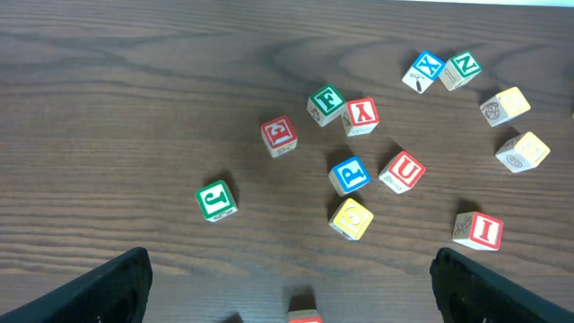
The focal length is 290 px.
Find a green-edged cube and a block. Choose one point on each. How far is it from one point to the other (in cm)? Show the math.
Green-edged cube: pixel (213, 196), depth ≈ 28.4 cm
Block: pixel (477, 232), depth ≈ 28.4 cm
Difference across the image ≈ 26.1 cm
Depth difference = 28.4 - 28.4 = 0.0 cm
Straight-line distance = sqrt(difference across the image^2 + depth difference^2) = sqrt(26.1^2 + 0.0^2) = 26.1 cm
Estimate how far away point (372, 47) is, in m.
0.373
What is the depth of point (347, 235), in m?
0.284
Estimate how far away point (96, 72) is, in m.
0.349
